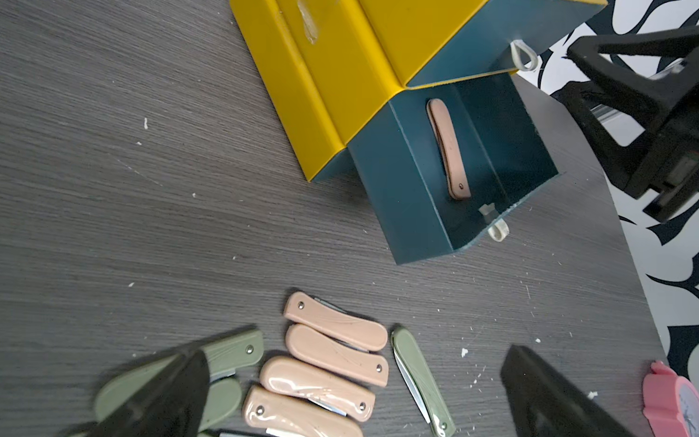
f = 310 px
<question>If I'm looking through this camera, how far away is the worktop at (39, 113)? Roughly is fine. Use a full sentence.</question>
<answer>Relative to the camera, the worktop at (39, 113) sits at a depth of 22 centimeters.</answer>
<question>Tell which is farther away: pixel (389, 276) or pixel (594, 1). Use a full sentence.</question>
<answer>Given pixel (389, 276) and pixel (594, 1), the farther one from the lens is pixel (389, 276).</answer>
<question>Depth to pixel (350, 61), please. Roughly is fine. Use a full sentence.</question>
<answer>Along the camera's viewing axis, pixel (350, 61) is 21 centimeters out.</answer>
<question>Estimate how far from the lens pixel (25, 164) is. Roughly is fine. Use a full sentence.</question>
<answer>Relative to the camera, pixel (25, 164) sits at a depth of 21 centimeters.</answer>
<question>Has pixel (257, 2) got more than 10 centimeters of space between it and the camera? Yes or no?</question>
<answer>Yes</answer>
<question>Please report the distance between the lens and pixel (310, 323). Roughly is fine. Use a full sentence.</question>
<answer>Pixel (310, 323) has a depth from the camera of 27 centimeters.</answer>
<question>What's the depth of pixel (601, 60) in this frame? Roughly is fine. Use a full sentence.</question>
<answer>In camera coordinates, pixel (601, 60) has a depth of 18 centimeters.</answer>
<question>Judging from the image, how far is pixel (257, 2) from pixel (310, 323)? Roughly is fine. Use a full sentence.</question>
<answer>Pixel (257, 2) and pixel (310, 323) are 27 centimeters apart.</answer>
